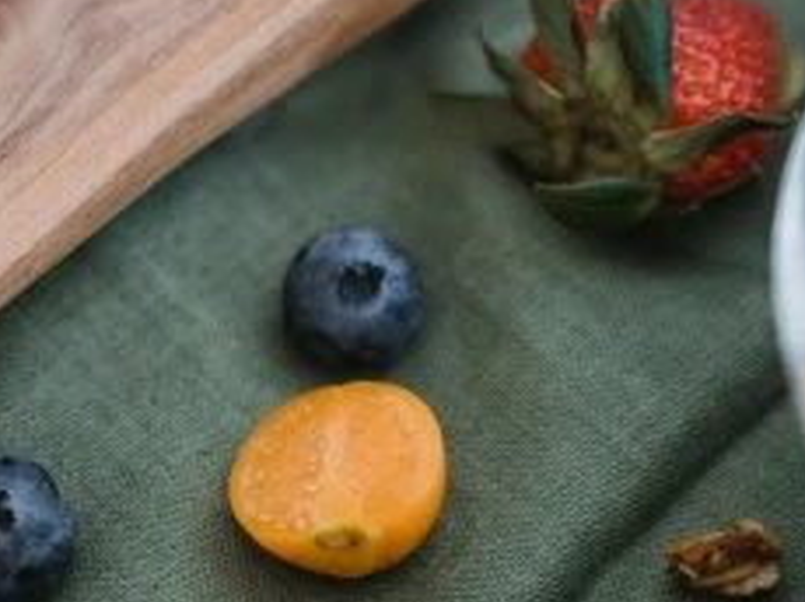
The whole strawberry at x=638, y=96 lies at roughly 43.8 centimetres from the camera.
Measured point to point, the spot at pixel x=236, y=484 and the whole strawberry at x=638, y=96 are 6.0 centimetres apart.
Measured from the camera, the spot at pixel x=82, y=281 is 45.0 centimetres away.
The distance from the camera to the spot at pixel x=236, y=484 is 42.7 centimetres.
